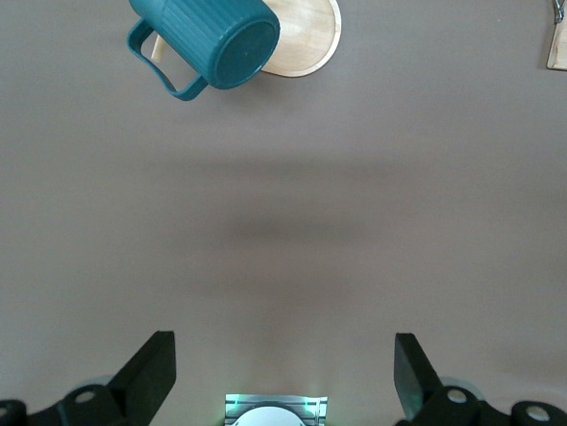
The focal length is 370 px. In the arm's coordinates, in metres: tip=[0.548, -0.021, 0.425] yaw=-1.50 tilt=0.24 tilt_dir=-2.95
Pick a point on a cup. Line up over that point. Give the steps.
Cup: at (199, 7)
Where the gripper would land: (295, 149)
Offset right in the image ≈ -0.063 m
Offset up in the image ≈ 0.158 m
Image right, in the arm's axes = (cos(yaw), sin(yaw)) = (cos(-1.50), sin(-1.50)) = (0.071, -0.997)
Image up, in the arm's axes = (-sin(yaw), cos(yaw)) = (0.997, 0.071)
Move = offset right × image right + offset up × image up = -0.063 × (0.071, -0.997) + 0.158 × (0.997, 0.071) = (0.153, 0.074) m
New position = tip + move = (0.548, -0.021) + (0.153, 0.074) = (0.701, 0.053) m
Length of the move = √(0.153² + 0.074²) = 0.170 m
Lined up before the move (within 0.02 m)? 0.170 ≥ 0.02, so no
